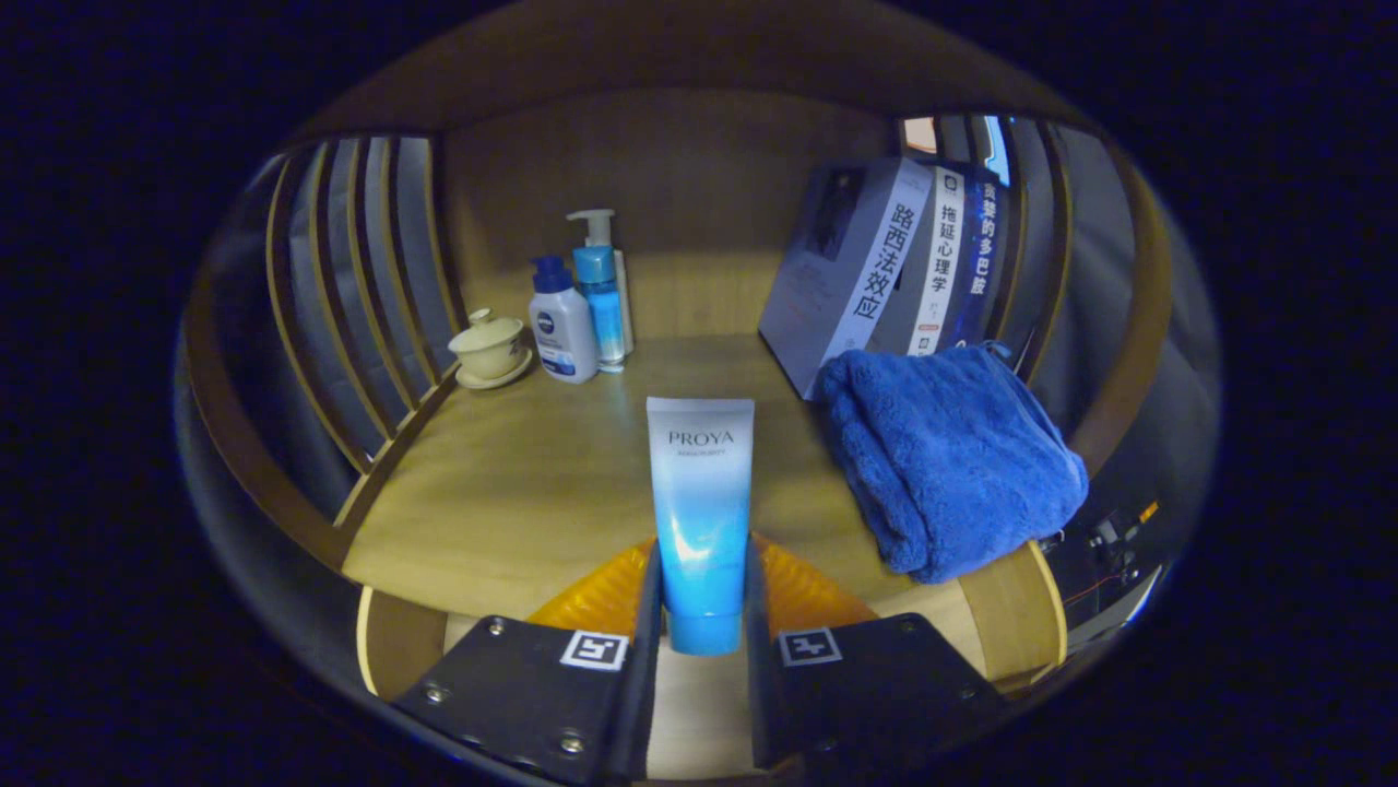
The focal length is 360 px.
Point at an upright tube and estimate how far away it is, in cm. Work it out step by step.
Position in the image: (700, 514)
Edges: (657, 526), (750, 528)
Size in pixels = √((750 − 657)² + (528 − 526)²) = 93 px
Real size ≈ 3.4 cm
Distance from the camera = focal length × real size ÷ size in pixels = 360 × 3.4 ÷ 93 = 13.2 cm
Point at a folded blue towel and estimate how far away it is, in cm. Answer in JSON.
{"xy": [945, 459], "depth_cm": 15.6}
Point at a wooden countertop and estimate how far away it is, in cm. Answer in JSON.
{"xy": [513, 492], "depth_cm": 21.8}
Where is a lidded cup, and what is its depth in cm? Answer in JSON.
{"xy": [488, 348], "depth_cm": 29.6}
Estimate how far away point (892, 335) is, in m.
0.292
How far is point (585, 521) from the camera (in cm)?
20.1
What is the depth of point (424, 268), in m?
0.259
